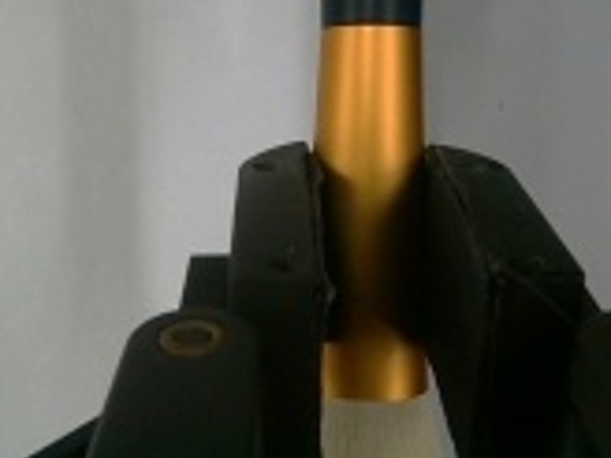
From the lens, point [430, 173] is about 8.9 cm away.
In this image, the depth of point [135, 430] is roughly 6.0 cm.
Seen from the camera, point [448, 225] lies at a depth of 8.2 cm.
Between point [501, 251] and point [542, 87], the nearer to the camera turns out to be point [501, 251].
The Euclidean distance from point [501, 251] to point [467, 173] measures 1.4 cm.
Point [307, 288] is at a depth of 7.0 cm.
